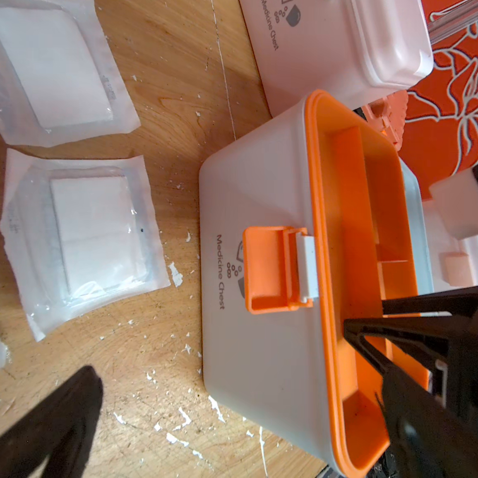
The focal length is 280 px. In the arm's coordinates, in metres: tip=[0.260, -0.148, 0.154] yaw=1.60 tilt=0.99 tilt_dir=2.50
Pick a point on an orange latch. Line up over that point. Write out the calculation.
Orange latch: at (269, 242)
Going straight down, the gripper lands at: (105, 337)
Gap right in the picture ≈ 0.051 m
Gap up in the picture ≈ 0.054 m
Picture right, in the arm's axes = (cos(yaw), sin(yaw)) = (cos(1.60), sin(1.60)) = (-0.029, 1.000)
Picture up, in the arm's axes = (-sin(yaw), cos(yaw)) = (-1.000, -0.029)
Move = gap right × picture right + gap up × picture up = 0.051 × (-0.029, 1.000) + 0.054 × (-1.000, -0.029) = (-0.055, 0.049) m
Goal = tip + move = (0.260, -0.148) + (-0.055, 0.049) = (0.205, -0.099) m
Length of the move = √((-0.055)² + 0.049²) = 0.074 m
Lined up to begin with (within 0.02 m)? 0.074 ≥ 0.02, so no
